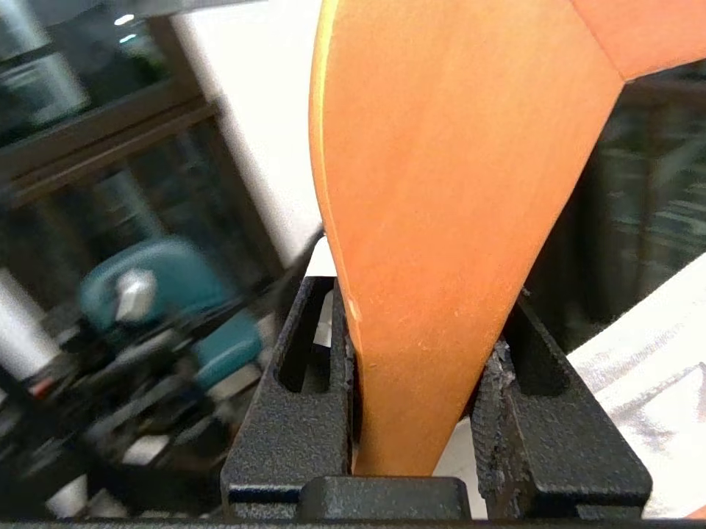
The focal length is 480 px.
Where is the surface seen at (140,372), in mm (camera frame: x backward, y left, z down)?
(-563, 249, 127)

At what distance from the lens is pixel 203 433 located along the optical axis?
0.64 metres

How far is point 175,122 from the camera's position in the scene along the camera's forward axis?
4.996 ft

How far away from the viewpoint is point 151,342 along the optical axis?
55.7 centimetres

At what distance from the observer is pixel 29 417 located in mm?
531

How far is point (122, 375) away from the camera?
0.55 metres

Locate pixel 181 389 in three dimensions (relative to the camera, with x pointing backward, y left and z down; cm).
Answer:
(-59.3, 21.2, 15.5)

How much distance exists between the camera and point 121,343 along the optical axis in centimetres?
55.1

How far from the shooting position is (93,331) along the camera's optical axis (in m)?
0.53

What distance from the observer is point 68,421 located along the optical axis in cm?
54.6

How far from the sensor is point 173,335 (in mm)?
562
